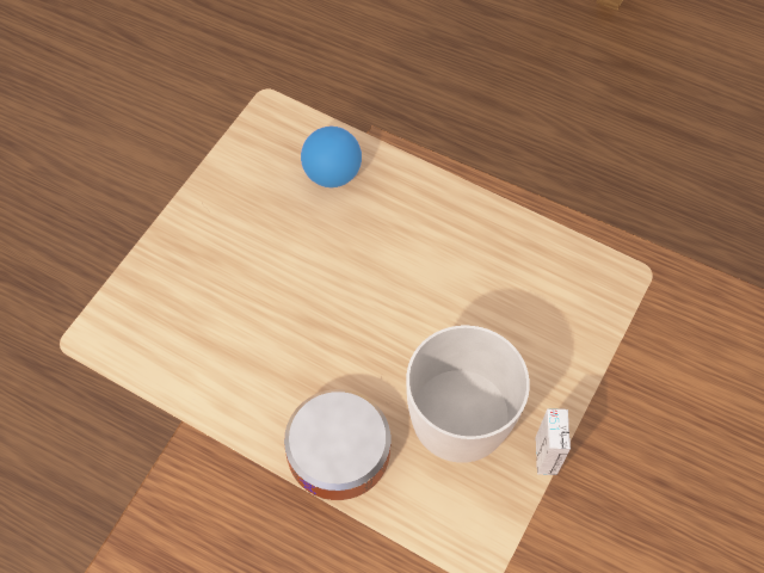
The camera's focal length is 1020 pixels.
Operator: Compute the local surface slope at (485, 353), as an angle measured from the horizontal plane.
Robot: 85 degrees.
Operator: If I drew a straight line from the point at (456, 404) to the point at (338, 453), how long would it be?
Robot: 0.115 metres.
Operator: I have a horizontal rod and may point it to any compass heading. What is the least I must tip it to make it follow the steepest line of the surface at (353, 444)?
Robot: 0 degrees.
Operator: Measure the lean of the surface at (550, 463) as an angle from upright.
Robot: 0 degrees.
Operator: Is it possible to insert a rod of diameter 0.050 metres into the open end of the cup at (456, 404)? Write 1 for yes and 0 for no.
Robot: 1
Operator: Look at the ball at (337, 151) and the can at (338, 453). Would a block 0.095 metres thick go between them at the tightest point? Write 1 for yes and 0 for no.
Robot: 1
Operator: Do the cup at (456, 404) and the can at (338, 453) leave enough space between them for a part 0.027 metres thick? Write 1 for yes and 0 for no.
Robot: 0
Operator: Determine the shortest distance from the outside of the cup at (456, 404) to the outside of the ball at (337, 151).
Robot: 0.195 metres.
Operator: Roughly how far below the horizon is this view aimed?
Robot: 62 degrees.
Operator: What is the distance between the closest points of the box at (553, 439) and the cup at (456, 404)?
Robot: 0.017 metres.
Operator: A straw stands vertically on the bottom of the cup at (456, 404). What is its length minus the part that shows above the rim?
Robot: 0.069 metres.
